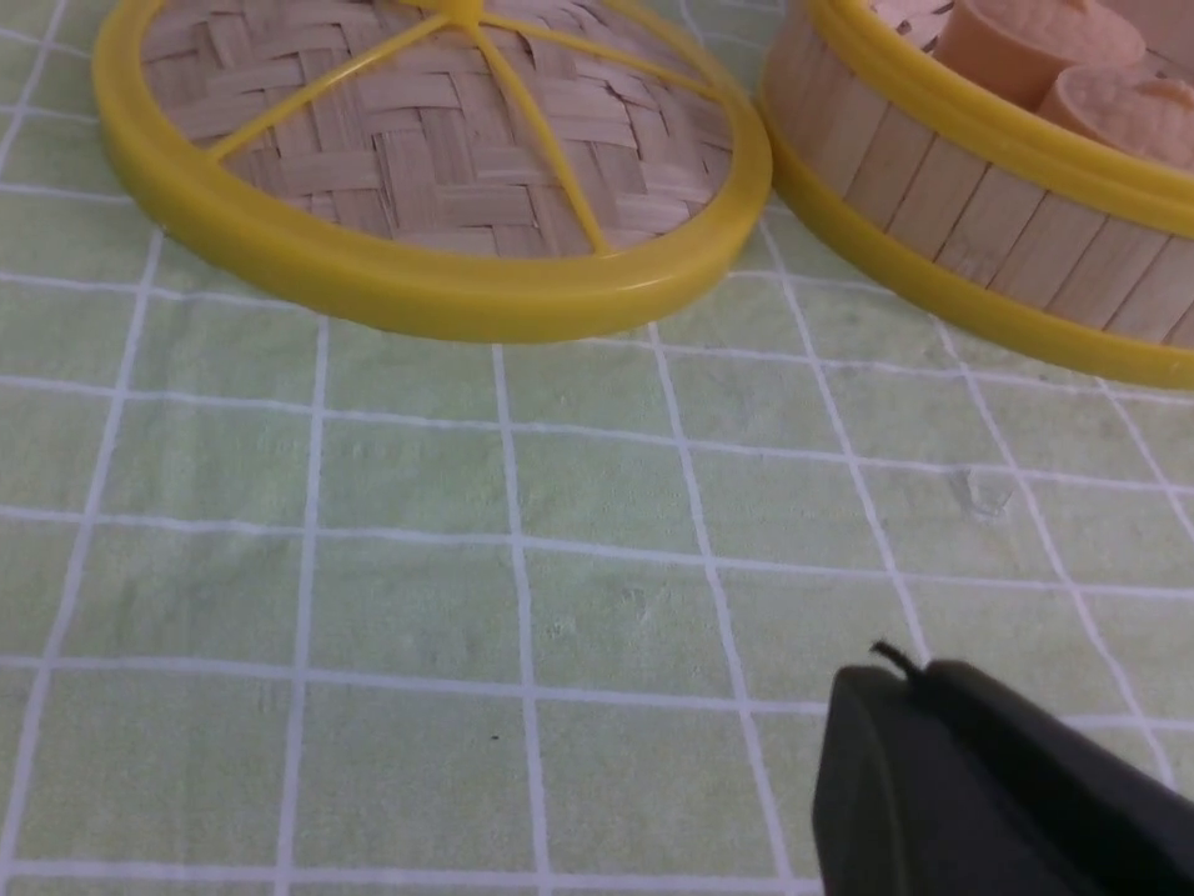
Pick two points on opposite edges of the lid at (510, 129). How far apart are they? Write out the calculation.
True span ~ 17.9 cm
Opposite edges: (176, 129), (731, 129)
Span in pixels = 731 - 176 = 555 px
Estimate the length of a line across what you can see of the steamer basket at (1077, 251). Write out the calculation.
True span ~ 6.4 cm
Opposite edges: (960, 325), (1056, 127)
Span in pixels = sqrt((1056 - 960)**2 + (325 - 127)**2) = 220 px
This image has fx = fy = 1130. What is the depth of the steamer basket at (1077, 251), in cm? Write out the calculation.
Depth = focal length * true span / span in pixels = 1130 * 6.4 / 220 = 32.9 cm
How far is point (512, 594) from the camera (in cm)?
25.1
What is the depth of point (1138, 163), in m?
0.308
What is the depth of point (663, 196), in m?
0.338
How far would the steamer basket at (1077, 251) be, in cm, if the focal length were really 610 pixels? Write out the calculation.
Depth = focal length * true span / span in pixels = 610 * 6.4 / 220 = 17.7 cm
